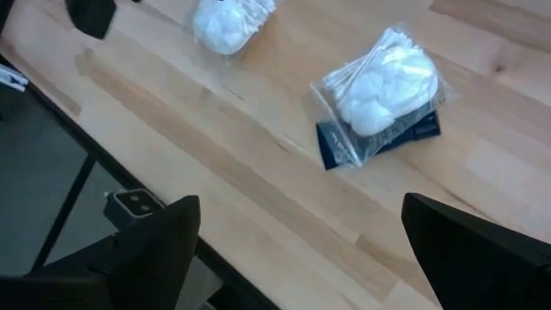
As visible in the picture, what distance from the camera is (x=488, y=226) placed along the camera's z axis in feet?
0.266

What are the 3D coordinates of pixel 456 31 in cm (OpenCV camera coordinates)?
(15.1, -10.3, 25.5)

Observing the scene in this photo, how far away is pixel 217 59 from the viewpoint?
0.344m

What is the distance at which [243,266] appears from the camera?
31.8 cm

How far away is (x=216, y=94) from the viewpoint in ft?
1.124

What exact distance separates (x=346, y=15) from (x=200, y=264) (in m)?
0.295

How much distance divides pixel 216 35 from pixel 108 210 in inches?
8.45

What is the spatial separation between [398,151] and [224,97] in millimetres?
186

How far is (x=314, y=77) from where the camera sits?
0.301 metres

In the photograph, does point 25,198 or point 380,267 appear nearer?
point 380,267

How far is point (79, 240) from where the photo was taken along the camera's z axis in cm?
164.4

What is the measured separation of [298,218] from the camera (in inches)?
11.76

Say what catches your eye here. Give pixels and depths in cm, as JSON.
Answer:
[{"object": "packet", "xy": [383, 85], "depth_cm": 24.3}]

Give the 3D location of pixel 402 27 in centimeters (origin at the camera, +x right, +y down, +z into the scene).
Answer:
(11.2, -11.2, 27.2)

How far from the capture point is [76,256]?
65 mm

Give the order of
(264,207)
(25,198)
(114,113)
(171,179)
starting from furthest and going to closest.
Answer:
1. (25,198)
2. (114,113)
3. (171,179)
4. (264,207)

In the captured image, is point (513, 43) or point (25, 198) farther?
point (25, 198)

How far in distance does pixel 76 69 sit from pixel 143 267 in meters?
0.463
